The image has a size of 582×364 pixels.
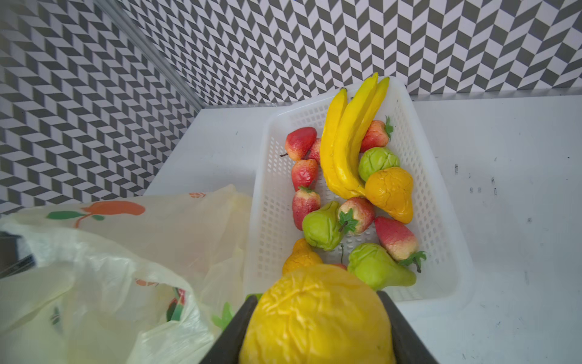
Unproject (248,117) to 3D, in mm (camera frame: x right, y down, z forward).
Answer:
(-174, -205, 626)

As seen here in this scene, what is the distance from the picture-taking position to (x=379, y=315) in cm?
6.7

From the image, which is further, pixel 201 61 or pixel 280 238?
pixel 201 61

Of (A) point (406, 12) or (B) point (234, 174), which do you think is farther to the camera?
(B) point (234, 174)

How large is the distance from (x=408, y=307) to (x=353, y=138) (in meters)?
0.244

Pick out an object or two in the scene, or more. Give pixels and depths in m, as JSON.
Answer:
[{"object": "yellow lemon", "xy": [317, 321], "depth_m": 0.061}]

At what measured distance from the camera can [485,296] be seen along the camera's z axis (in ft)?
0.853

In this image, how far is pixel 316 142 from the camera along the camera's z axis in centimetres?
41.3

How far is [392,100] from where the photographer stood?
1.105 feet

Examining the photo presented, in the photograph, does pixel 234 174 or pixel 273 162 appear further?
pixel 234 174

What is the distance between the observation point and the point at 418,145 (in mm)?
267

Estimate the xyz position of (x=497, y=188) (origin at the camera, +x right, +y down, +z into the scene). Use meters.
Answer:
(0.297, -0.001, 0.313)

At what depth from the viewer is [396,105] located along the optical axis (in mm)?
322

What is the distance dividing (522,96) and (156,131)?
0.991m

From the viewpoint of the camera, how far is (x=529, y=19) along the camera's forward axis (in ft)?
1.018

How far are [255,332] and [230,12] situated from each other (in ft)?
1.926

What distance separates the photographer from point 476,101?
0.392m

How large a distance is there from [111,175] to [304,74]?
65.3 cm
